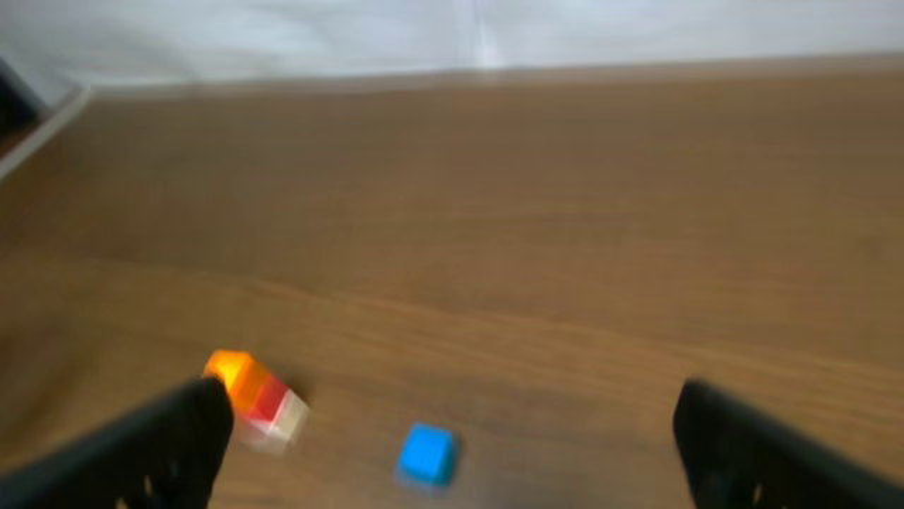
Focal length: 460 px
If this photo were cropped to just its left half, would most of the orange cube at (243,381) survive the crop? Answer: yes
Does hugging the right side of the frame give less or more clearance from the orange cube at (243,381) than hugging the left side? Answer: more
